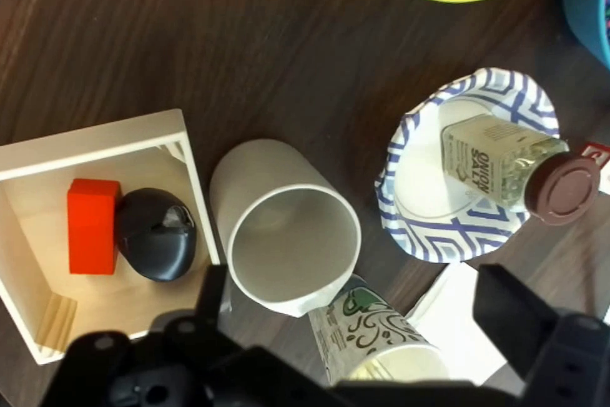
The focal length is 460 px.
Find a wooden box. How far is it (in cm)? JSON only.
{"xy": [65, 153], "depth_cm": 25.4}
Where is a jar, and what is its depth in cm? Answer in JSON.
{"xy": [489, 159], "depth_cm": 30.7}
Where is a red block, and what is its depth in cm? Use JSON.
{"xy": [91, 227], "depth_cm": 29.3}
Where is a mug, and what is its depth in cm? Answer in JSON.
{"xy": [271, 165], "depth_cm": 27.4}
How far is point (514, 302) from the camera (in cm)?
13.3
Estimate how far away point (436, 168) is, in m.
0.366
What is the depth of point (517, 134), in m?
0.307
